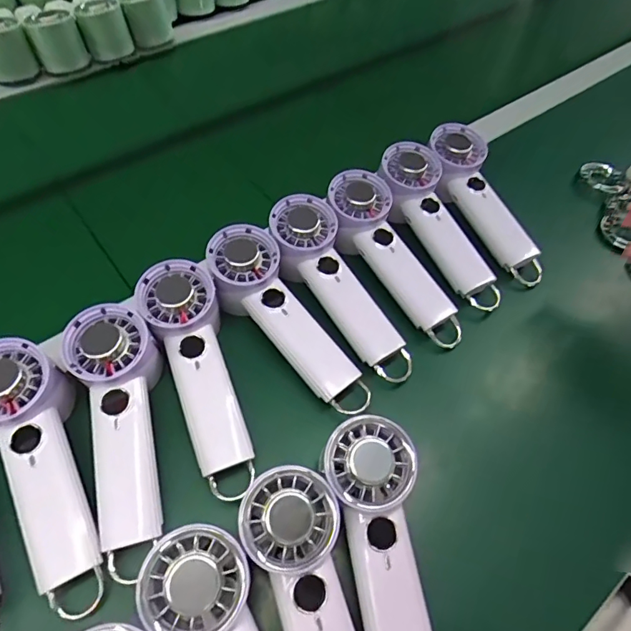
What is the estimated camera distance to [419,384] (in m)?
0.427

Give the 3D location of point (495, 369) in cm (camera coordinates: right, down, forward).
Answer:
(17.8, 5.3, 46.0)

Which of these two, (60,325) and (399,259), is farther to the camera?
(60,325)

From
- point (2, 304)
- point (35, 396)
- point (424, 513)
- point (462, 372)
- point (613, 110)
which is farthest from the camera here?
point (613, 110)

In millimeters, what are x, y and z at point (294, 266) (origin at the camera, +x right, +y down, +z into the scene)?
(-19, -46, 443)

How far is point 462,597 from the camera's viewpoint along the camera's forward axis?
34.5 cm

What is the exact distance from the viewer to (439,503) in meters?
0.388

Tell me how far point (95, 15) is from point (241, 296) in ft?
1.613

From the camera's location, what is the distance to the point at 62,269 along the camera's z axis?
2.227 feet

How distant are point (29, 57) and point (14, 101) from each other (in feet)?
0.234

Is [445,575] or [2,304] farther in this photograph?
[2,304]

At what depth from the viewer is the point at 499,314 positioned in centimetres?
47.5

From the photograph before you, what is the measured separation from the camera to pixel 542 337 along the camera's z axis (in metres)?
0.494

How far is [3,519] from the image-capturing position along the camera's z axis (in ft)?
1.112

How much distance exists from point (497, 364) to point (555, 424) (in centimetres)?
7.8

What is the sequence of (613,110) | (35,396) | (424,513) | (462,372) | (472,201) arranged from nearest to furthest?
(35,396), (424,513), (462,372), (472,201), (613,110)

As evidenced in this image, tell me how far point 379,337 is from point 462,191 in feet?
0.679

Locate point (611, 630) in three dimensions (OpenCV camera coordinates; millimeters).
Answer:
(245, 260, 384)

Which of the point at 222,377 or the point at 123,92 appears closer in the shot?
the point at 222,377

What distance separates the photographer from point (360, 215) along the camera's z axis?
453 millimetres

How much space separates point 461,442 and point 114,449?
0.290 m

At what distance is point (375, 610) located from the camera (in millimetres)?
296
